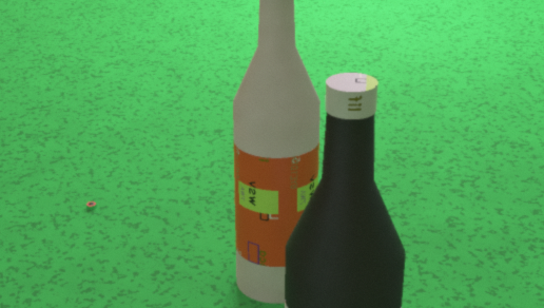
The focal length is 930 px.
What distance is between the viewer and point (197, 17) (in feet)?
5.343

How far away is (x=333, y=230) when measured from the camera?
0.560 metres

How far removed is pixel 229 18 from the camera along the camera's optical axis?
1622mm

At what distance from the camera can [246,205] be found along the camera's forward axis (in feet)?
2.713

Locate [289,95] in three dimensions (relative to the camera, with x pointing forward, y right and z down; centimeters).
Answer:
(77.9, 1.4, -4.9)

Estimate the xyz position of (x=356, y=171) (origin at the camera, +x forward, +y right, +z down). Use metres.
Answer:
(0.552, 0.050, 0.010)

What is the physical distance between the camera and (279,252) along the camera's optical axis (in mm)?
836

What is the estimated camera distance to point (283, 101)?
778 millimetres

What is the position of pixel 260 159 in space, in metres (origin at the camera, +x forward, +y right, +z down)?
(0.797, -0.010, 0.005)

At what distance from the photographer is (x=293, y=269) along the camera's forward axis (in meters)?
0.578

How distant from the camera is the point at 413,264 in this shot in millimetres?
921

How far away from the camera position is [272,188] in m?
0.807
